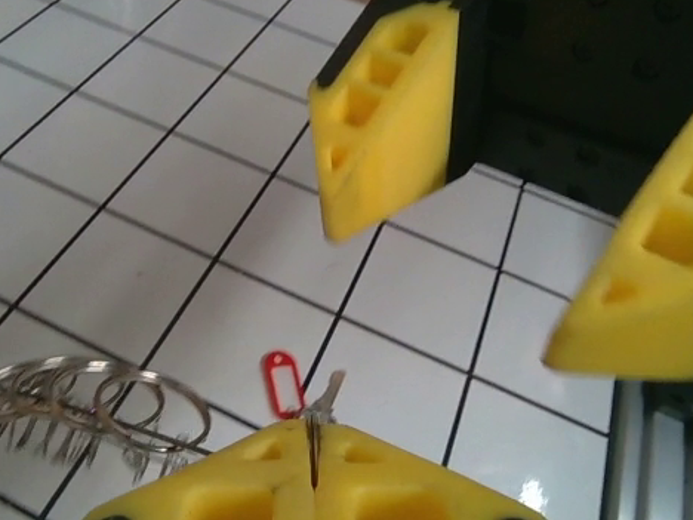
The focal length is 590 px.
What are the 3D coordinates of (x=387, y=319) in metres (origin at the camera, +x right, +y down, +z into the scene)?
(0.029, 0.043, 0.432)

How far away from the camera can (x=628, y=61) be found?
0.150m

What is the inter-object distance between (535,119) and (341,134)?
6.9 centimetres

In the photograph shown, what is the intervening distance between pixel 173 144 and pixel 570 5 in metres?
0.398

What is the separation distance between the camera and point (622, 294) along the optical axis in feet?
0.363

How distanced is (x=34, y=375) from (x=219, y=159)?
0.741ft

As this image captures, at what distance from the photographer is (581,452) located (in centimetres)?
40.1

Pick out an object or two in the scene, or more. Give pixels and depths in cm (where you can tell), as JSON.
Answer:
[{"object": "fringe rings", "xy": [74, 402]}, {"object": "keys", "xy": [282, 382], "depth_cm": 38.6}]

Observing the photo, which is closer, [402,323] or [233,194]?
[402,323]

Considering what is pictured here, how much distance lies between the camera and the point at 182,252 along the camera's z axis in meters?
0.429

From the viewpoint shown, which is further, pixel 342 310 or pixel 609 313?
pixel 342 310

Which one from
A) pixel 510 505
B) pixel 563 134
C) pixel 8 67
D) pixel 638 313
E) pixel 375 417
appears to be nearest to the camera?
pixel 510 505

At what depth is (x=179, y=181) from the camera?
1.536ft

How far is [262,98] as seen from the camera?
0.544m

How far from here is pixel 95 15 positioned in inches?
22.48

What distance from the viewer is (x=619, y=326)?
109mm

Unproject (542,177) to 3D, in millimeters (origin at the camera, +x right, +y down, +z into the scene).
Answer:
(61, -26, 186)

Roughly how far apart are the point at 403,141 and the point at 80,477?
11.49 inches
